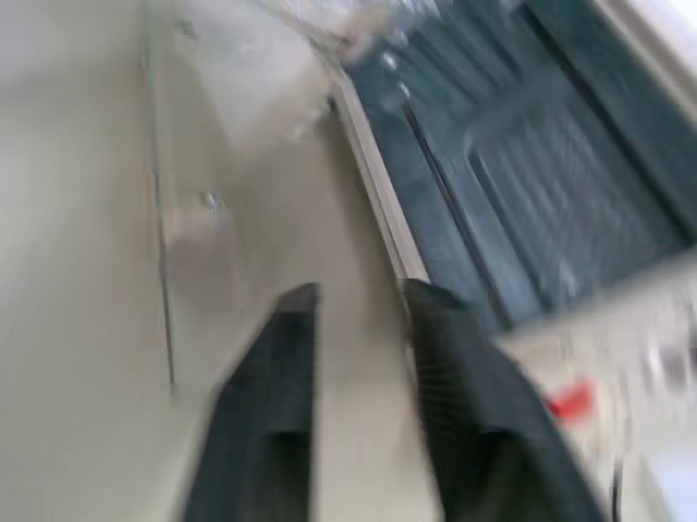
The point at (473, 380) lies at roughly 6.3 cm from the camera.
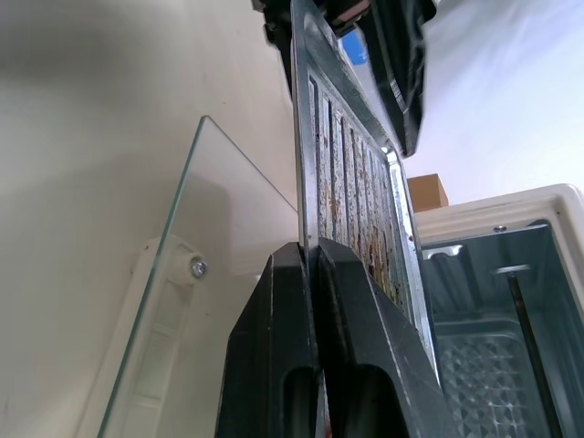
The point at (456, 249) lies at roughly 27.7 cm from the camera.
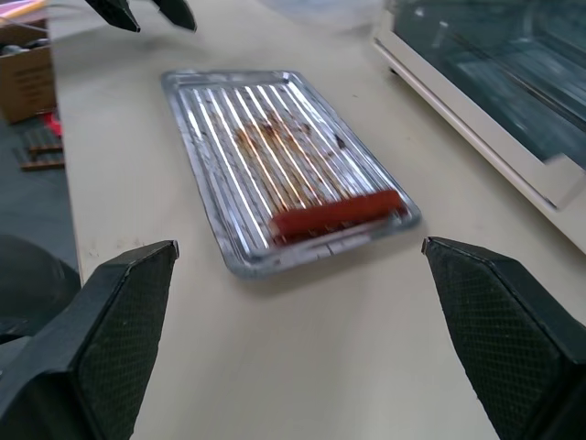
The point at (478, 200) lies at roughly 30.5 cm from the camera.
